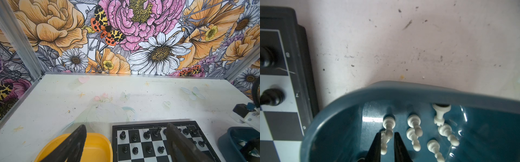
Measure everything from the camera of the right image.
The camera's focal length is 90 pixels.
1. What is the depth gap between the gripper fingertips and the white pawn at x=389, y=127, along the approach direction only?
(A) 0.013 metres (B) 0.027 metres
A
